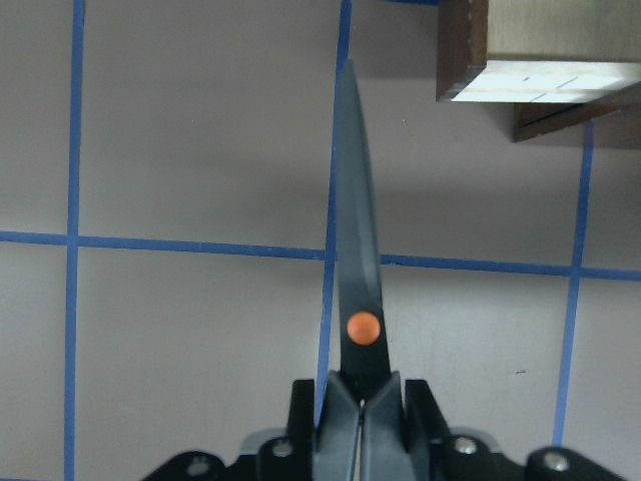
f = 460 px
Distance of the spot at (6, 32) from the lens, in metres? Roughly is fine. Approximately 0.41 m
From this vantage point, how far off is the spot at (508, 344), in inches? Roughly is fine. Approximately 18 in
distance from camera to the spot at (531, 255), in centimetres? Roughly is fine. Approximately 45 cm
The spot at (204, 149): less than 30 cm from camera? No
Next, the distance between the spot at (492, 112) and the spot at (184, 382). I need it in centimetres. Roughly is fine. Approximately 39 cm
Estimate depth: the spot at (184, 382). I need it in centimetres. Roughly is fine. Approximately 44 cm
